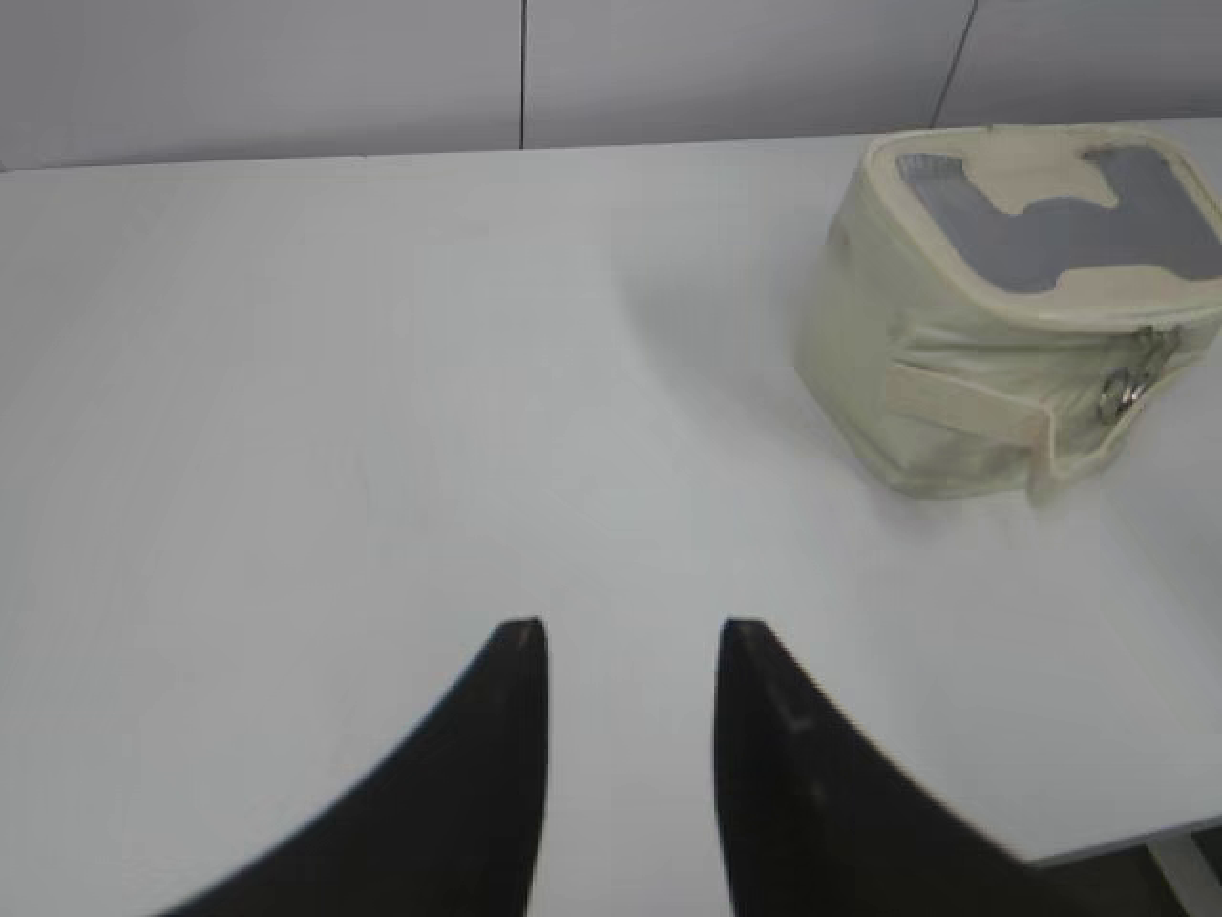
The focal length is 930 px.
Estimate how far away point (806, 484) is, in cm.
49.8
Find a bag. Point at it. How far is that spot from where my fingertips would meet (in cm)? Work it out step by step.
Where the fingertips would meet: at (633, 685), depth ≈ 12.0 cm
Bag: at (1012, 308), depth ≈ 39.1 cm
Forward = object depth - fingertip depth = 39.1 - 12.0 = 27.1 cm
Right of the fingertips ≈ 16.2 cm
Down from the fingertips ≈ -8.4 cm
Distance = sqrt(forward^2 + right^2 + down^2) = sqrt(27.1^2 + 16.2^2 + (-8.4)^2) = 32.7 cm
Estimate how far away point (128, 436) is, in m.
0.477
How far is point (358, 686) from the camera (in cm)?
39.8
